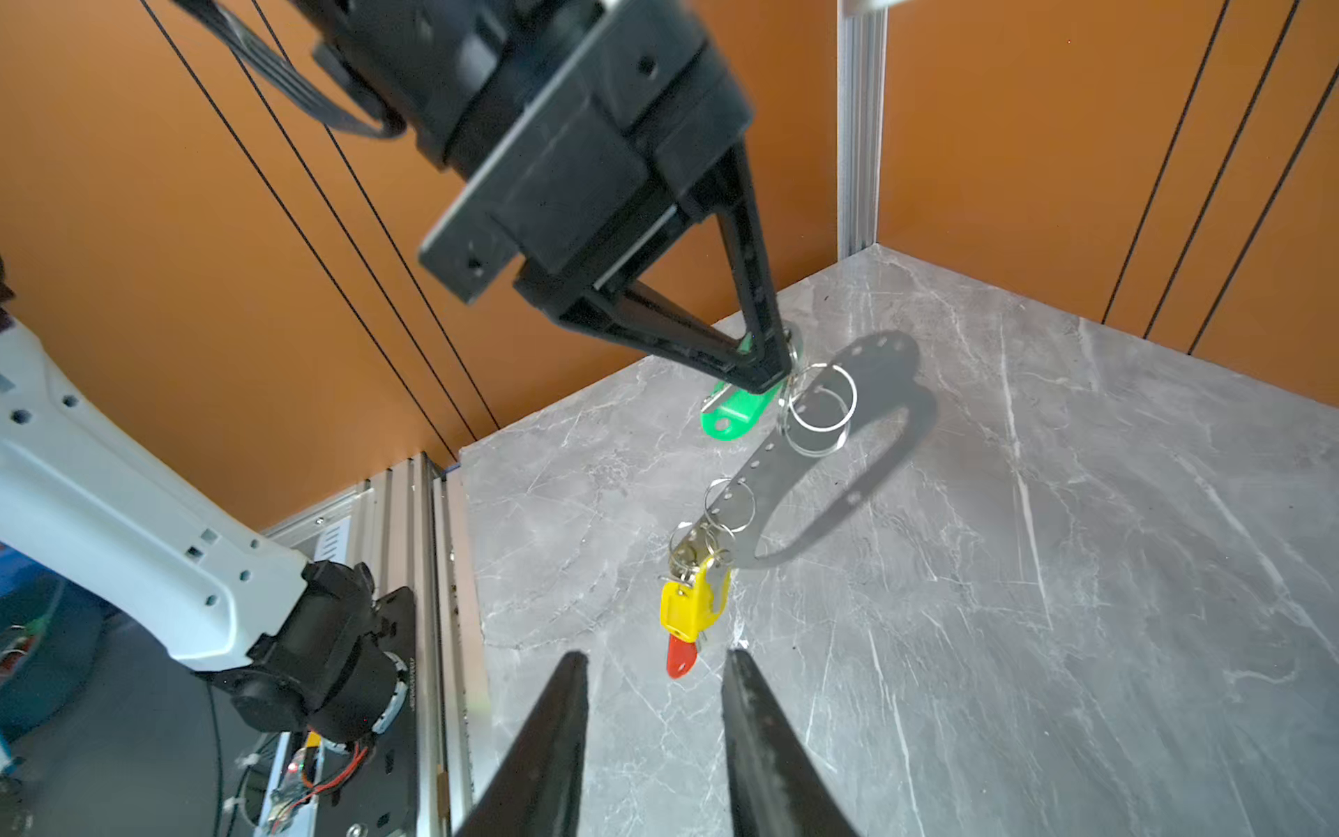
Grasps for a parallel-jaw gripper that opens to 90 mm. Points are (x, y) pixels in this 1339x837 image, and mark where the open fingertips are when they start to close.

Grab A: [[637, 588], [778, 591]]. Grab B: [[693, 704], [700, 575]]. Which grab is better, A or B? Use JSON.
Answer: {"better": "A", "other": "finger_hits_object"}

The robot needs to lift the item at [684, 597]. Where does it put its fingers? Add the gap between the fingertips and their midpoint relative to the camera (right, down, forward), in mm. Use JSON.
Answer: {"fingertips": [[657, 587], [754, 600]], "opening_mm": 46, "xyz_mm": [23, 82, 217]}

